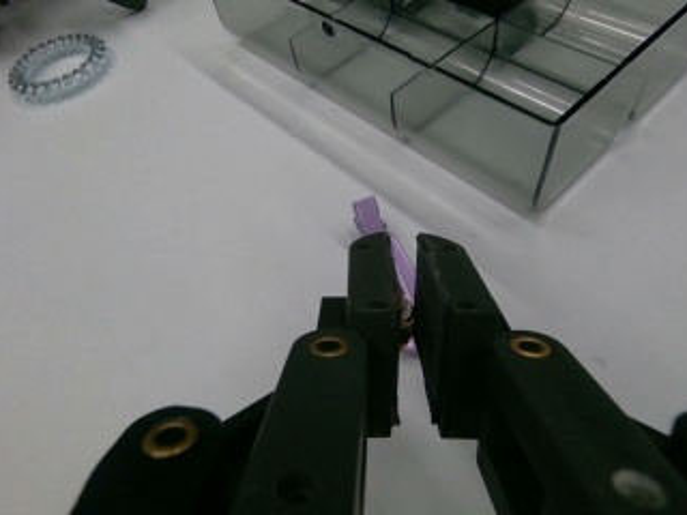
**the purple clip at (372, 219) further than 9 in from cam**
No.

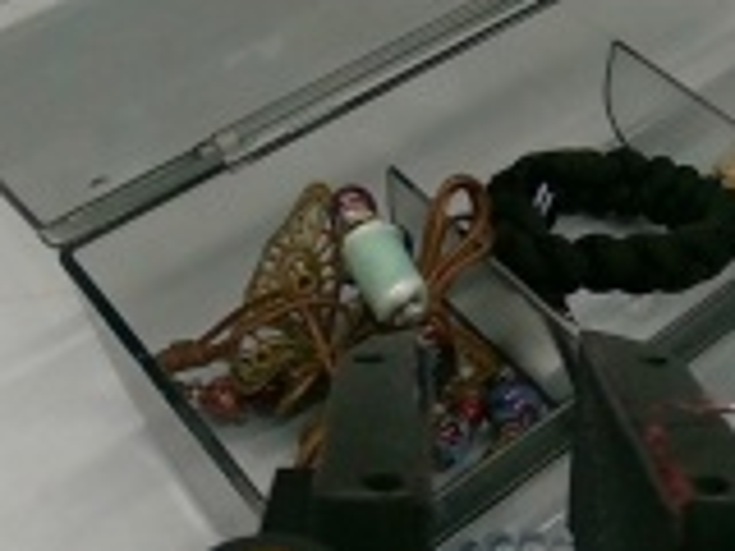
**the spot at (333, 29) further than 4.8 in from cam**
Yes.

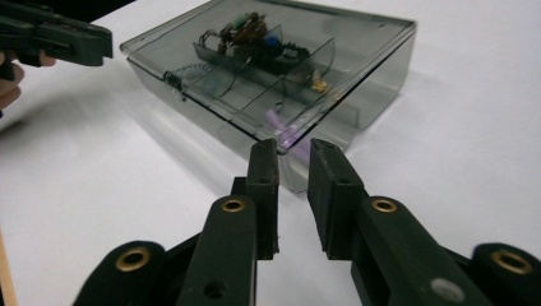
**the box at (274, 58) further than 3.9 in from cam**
Yes.

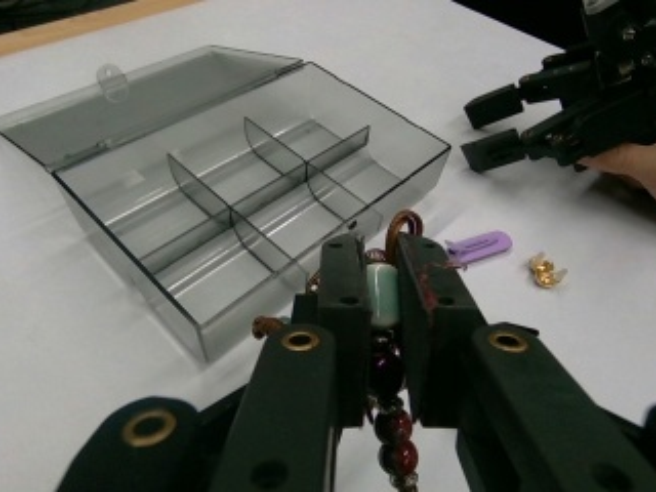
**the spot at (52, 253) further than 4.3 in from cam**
Yes.

